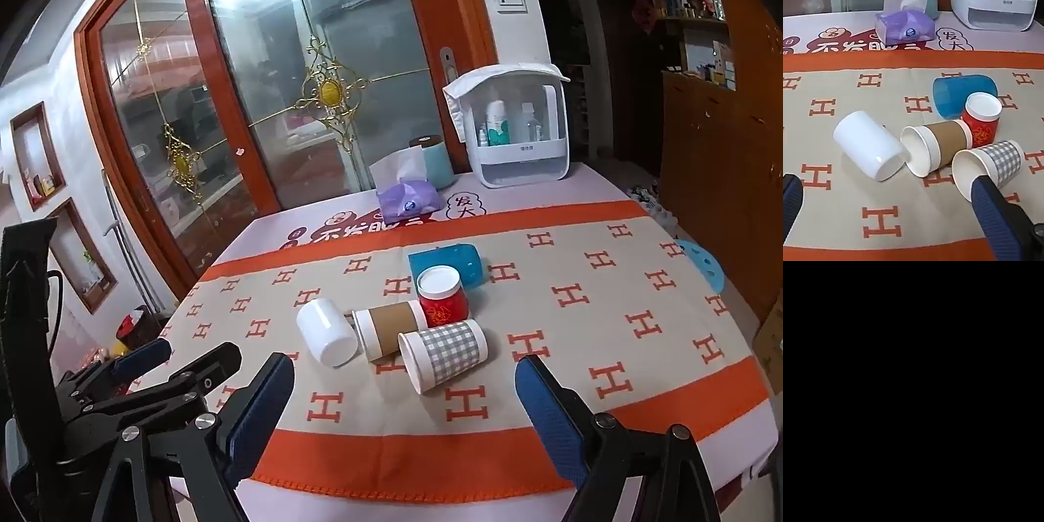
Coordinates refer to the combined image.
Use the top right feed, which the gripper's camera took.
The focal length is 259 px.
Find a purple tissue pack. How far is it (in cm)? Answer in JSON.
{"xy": [904, 26], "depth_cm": 62.2}
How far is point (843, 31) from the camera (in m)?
0.708
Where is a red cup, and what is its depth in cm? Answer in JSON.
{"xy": [981, 116], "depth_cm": 34.0}
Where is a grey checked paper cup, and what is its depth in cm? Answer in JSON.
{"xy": [988, 165], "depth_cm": 28.4}
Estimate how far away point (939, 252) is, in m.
0.269
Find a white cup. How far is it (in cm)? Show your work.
Pixel: (869, 144)
Edges: (841, 119), (897, 171)
Size in the image = √((897 - 841)² + (171 - 119)²) = 76 px
Real size ≈ 10.5 cm
Distance = focal length · real size / size in the image = 259 · 10.5 / 76 = 35.8 cm
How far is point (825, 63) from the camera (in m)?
0.577
